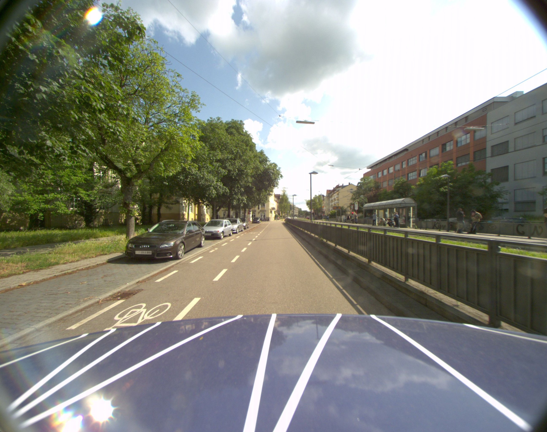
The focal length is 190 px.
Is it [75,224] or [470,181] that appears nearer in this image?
[75,224]

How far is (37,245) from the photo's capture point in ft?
30.9

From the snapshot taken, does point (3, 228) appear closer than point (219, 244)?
No

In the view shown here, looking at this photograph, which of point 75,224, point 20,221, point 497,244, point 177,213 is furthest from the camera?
point 177,213

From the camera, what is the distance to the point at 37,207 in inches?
595

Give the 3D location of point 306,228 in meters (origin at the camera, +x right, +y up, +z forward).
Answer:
(2.56, -0.83, 15.39)

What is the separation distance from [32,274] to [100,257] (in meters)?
2.09

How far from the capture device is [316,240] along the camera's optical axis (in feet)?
35.9

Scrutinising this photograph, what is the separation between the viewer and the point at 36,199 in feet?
49.7

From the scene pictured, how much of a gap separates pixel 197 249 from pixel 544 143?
48453 millimetres

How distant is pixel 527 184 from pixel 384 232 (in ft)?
99.8

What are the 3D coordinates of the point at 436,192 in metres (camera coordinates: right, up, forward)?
(24.67, 3.94, 29.19)

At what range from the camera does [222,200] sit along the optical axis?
22468mm

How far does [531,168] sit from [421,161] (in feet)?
76.6

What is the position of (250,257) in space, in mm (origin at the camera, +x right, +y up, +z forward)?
(-1013, -1651, 8020)

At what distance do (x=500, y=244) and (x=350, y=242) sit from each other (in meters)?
9.78

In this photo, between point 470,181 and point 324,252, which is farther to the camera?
point 470,181

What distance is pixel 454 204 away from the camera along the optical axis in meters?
28.2

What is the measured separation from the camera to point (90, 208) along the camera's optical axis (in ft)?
78.8

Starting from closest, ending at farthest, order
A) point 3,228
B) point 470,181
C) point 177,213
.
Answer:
point 3,228 < point 470,181 < point 177,213

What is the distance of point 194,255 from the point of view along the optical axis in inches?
344

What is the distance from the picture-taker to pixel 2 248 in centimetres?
817

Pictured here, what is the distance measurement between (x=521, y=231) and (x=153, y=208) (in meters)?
41.8
